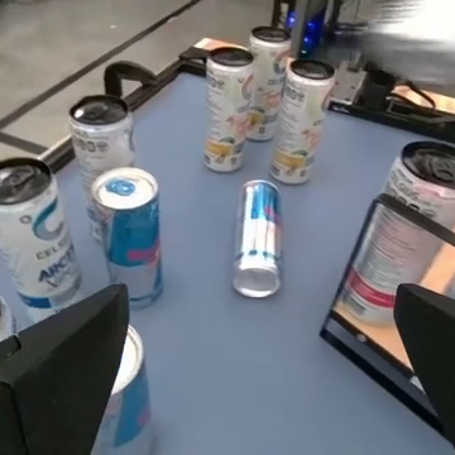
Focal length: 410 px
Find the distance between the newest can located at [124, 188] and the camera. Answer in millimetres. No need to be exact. It's about 326 mm away.
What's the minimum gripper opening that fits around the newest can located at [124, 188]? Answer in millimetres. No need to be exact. The newest can located at [124, 188]: about 46 mm.
